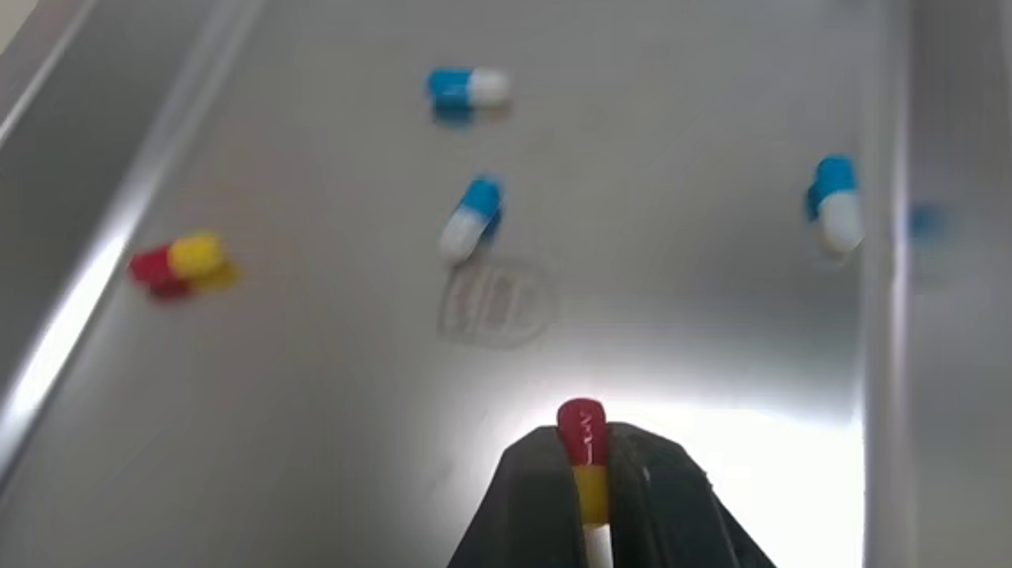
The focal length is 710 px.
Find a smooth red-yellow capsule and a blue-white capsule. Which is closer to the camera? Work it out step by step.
Smooth red-yellow capsule: pixel (583, 415), depth ~ 11.4 cm
Blue-white capsule: pixel (453, 86), depth ~ 16.0 cm
Depths: 11.4 < 16.0
Closer: smooth red-yellow capsule
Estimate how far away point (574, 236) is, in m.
0.149
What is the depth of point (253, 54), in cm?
18.2
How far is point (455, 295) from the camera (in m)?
0.145
